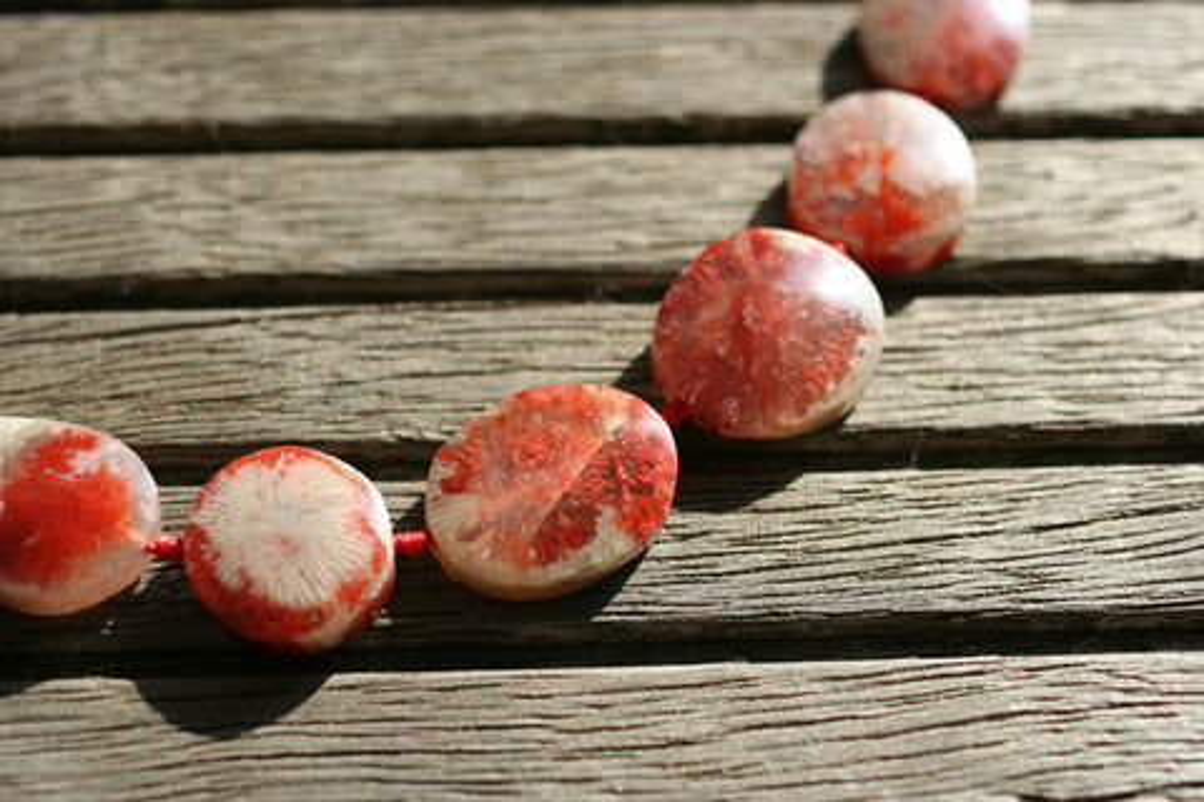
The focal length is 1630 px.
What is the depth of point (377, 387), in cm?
16.6
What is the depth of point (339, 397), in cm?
16.5
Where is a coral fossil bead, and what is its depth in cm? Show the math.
Pixel: (550, 489)
Edges: (432, 547), (670, 432)
Size in the image = √((670 - 432)² + (547 - 432)²) = 264 px
Physical size ≈ 2.4 cm
Distance = focal length · physical size / size in the image = 1630 · 2.4 / 264 = 14.8 cm
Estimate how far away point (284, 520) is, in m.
0.145
